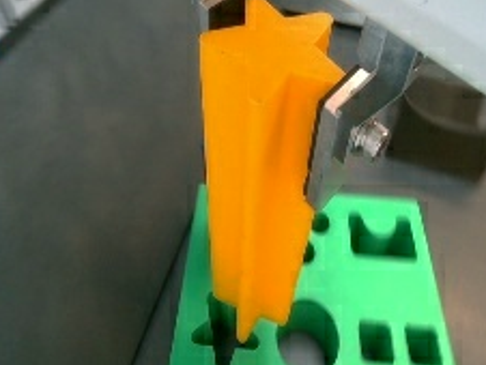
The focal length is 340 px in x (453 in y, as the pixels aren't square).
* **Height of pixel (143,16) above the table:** 120 millimeters.
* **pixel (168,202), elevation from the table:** 30 millimeters.
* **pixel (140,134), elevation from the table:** 75 millimeters.
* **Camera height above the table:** 322 millimeters.
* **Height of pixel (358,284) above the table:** 49 millimeters.
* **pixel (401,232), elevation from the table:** 33 millimeters.
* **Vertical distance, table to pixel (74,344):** 46 millimeters.
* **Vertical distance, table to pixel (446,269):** 0 millimeters.
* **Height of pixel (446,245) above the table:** 0 millimeters.
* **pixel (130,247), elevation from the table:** 42 millimeters.
